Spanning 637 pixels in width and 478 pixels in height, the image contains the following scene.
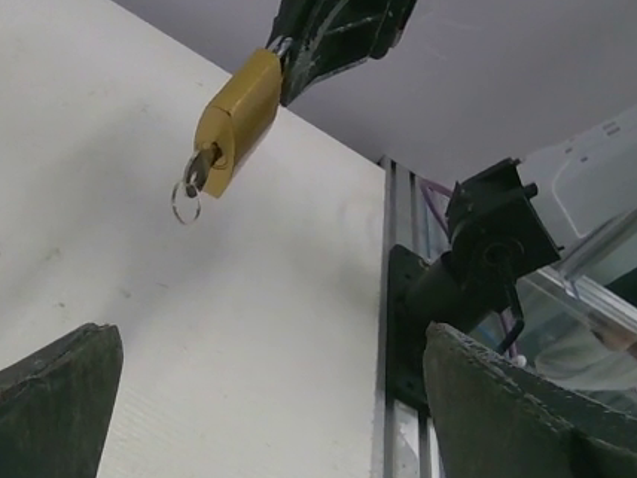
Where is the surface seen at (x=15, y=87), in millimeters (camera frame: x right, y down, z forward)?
(-235, -118, 438)

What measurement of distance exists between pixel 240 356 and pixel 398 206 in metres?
0.36

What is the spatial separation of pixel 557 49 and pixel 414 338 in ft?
1.33

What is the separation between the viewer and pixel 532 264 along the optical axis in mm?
436

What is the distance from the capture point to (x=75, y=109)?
1.516ft

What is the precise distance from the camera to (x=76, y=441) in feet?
0.37

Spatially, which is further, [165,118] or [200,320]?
[165,118]

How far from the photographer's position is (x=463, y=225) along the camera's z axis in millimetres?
434

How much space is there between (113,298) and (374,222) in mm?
325

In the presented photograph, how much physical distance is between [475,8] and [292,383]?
1.615ft

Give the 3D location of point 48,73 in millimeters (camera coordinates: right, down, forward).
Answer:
(-227, -139, 477)

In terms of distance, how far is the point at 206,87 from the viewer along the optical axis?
0.62m

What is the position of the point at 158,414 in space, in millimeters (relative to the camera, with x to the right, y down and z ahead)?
(-86, 94, 304)

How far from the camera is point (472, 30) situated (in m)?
0.68

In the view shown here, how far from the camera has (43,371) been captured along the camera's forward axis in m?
0.10

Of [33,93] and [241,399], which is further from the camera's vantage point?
[33,93]

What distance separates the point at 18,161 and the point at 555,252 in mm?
380

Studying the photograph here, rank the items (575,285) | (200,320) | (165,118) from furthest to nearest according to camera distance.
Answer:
(575,285) > (165,118) > (200,320)

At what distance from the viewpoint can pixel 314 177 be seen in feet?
1.99

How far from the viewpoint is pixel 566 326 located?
0.73 metres

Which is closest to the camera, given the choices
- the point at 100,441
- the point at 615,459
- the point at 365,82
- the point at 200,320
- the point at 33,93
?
the point at 615,459

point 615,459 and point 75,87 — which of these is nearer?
point 615,459

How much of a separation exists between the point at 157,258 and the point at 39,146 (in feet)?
0.40
